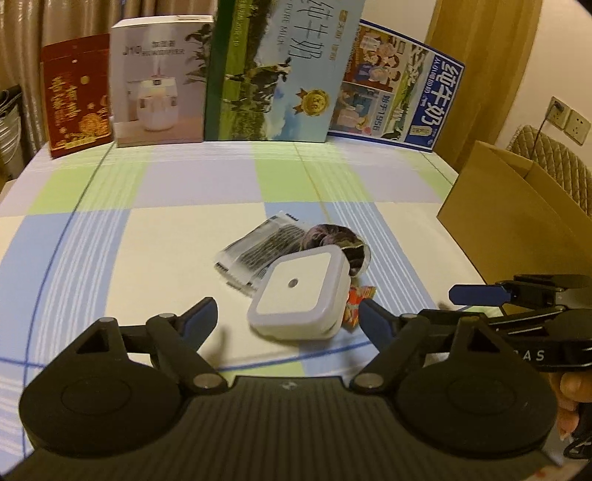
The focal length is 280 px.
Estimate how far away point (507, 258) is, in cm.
24.3
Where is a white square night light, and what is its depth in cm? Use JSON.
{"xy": [302, 294], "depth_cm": 17.1}
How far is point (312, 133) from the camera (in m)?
0.430
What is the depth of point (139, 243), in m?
0.228
